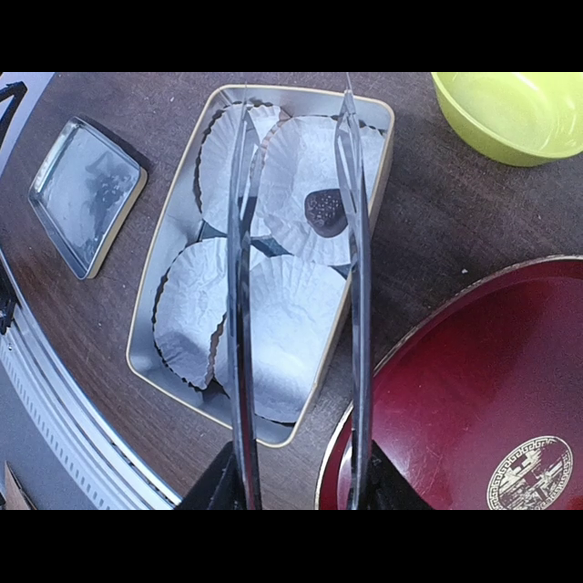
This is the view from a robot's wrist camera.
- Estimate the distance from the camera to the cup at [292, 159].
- 19cm
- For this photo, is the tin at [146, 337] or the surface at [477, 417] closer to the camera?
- the surface at [477, 417]
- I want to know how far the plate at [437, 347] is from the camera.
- 17cm
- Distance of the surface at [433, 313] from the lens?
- 15cm
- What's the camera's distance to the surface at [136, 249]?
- 23cm
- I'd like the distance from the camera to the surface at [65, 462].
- 25cm
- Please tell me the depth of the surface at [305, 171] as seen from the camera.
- 19cm
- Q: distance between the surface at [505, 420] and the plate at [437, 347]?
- 7cm
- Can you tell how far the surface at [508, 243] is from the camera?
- 16cm
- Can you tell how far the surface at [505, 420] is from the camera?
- 15cm
